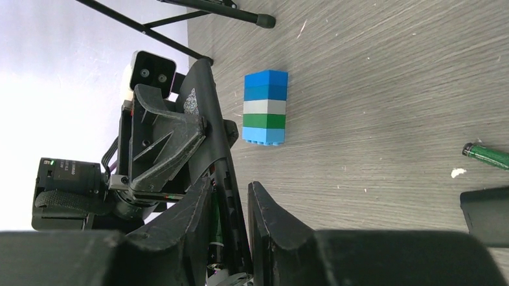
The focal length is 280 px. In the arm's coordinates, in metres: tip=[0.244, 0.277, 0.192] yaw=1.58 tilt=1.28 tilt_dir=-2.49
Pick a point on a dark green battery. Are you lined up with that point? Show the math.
Dark green battery: at (491, 156)
Spot straight below the gripper: (425, 177)
Offset right in the image: about 0.046 m
Offset up in the image: about 0.018 m
Image right, in the arm's axes = (cos(yaw), sin(yaw)) = (cos(1.58), sin(1.58)) = (-0.009, 1.000)
Image up, in the arm's axes = (-sin(yaw), cos(yaw)) = (-1.000, -0.009)
Move = offset right * image right + offset up * image up = 0.046 * (-0.009, 1.000) + 0.018 * (-1.000, -0.009) = (-0.018, 0.046) m
Goal = tip + move = (0.244, 0.277) + (-0.018, 0.046) = (0.226, 0.323) m
Distance to move = sqrt((-0.018)^2 + 0.046^2) = 0.049 m
Lined up (within 0.02 m)? 0.049 >= 0.02, so no
